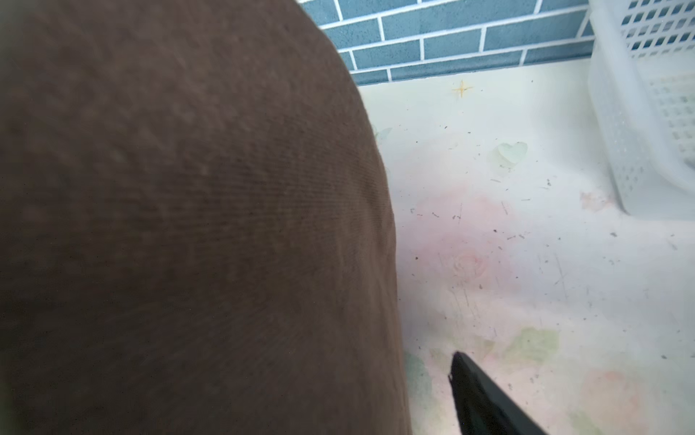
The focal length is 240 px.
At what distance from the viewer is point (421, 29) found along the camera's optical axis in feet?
1.258

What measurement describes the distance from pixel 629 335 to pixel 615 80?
0.685 ft

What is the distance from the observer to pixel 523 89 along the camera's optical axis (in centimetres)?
35.2

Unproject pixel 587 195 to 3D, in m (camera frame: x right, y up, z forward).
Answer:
(0.262, 0.031, 0.272)

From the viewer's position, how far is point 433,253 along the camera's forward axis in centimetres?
29.6

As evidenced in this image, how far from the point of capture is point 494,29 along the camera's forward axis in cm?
36.1

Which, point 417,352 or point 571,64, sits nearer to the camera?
point 417,352

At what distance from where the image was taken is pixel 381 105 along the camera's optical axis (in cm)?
42.3

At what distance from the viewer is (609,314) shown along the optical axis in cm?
22.7

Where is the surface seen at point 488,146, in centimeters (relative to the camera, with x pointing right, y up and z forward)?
(18.5, 9.9, 33.2)

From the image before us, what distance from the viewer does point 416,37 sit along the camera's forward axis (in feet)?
1.294

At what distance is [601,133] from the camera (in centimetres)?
28.8

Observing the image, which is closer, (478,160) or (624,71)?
(624,71)

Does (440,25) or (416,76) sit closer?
(440,25)

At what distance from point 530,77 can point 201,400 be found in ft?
1.586

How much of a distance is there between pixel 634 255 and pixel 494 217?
12.4 cm

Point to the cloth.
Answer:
(188,226)

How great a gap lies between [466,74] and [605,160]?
0.222 metres
